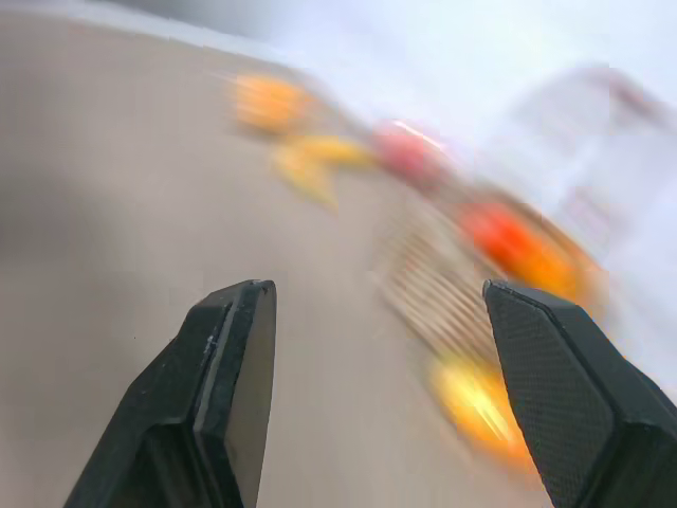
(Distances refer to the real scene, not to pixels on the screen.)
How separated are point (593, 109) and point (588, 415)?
0.540m

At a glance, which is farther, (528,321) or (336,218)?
(336,218)

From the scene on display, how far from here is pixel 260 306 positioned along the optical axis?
83 millimetres

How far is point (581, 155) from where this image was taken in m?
0.509

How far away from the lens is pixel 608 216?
0.493 meters

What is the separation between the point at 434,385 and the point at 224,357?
0.992ft

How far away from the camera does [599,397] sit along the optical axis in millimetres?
61

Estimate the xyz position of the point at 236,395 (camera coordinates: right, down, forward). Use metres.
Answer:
(-0.016, 0.021, 0.062)

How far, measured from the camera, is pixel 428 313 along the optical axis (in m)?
0.369

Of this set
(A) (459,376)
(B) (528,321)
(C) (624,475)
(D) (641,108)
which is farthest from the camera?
(D) (641,108)

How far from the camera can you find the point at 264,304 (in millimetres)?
87

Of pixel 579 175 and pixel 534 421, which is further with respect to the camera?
pixel 579 175

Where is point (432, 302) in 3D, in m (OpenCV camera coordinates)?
(0.080, 0.042, 0.366)

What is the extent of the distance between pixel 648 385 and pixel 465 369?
0.866 ft

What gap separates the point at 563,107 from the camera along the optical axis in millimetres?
518

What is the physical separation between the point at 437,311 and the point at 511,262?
8.4 centimetres

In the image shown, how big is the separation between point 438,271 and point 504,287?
265 millimetres

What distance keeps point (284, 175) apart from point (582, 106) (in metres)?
0.370

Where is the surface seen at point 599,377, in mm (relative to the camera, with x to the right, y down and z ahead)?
(40, 19, 63)

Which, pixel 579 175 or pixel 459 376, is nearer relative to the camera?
pixel 459 376

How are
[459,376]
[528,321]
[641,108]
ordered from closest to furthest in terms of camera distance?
[528,321] → [459,376] → [641,108]

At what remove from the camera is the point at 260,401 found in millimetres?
79

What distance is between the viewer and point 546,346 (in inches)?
2.98
